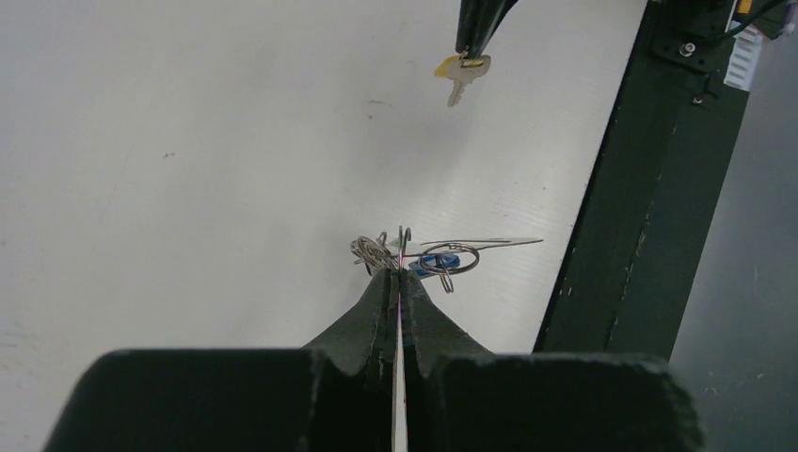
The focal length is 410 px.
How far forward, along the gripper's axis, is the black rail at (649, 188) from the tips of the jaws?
approx. 8.7 inches

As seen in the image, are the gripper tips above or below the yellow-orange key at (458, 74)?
below

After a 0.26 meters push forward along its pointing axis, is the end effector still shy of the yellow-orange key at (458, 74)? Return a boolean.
false

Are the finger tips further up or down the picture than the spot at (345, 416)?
up

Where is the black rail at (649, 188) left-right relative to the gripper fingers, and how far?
10.0 inches right

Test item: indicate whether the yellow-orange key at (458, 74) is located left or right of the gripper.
right

